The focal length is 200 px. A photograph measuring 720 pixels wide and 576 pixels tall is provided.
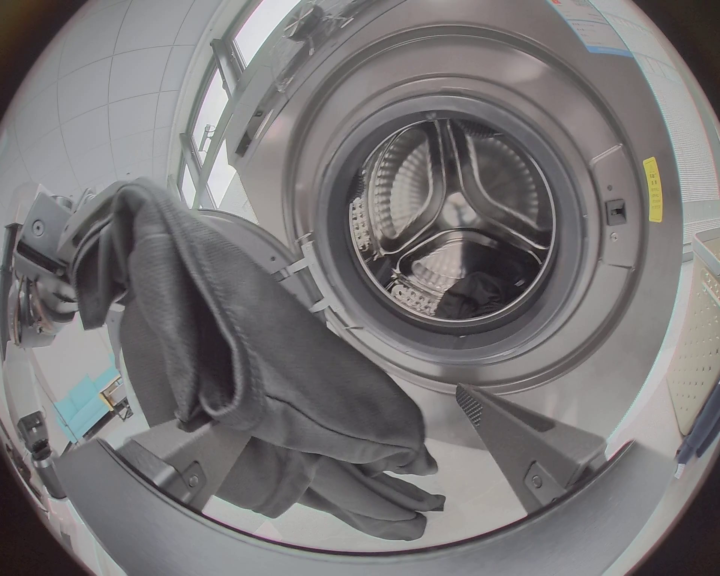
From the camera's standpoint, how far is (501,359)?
203mm

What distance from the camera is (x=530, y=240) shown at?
0.344 metres

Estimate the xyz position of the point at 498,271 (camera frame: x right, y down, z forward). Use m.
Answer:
(0.339, -0.040, 0.417)

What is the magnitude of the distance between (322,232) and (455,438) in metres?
0.492

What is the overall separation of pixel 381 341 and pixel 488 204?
364 millimetres

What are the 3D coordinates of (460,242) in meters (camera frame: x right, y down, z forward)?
(0.242, -0.111, 0.438)

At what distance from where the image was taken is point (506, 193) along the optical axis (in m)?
0.331

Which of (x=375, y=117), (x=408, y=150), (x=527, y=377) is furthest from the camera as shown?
(x=408, y=150)

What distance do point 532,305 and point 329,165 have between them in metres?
0.307

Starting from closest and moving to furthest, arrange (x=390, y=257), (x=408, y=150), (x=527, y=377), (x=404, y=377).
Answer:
1. (x=527, y=377)
2. (x=404, y=377)
3. (x=408, y=150)
4. (x=390, y=257)

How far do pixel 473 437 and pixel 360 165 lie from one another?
527mm

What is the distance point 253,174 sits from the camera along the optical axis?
0.287 meters

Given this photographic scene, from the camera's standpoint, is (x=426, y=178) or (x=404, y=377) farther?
(x=426, y=178)

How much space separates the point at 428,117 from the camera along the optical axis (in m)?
0.142

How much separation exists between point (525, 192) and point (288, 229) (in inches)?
19.03

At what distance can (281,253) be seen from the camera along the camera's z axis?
0.289 metres

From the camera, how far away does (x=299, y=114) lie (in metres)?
0.188

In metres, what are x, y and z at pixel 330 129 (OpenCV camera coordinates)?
(-0.037, -0.191, 0.193)

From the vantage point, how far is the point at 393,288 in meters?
0.559

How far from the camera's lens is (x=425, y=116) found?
0.141m

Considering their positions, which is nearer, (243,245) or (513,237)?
(243,245)

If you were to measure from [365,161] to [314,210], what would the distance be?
3.84 inches
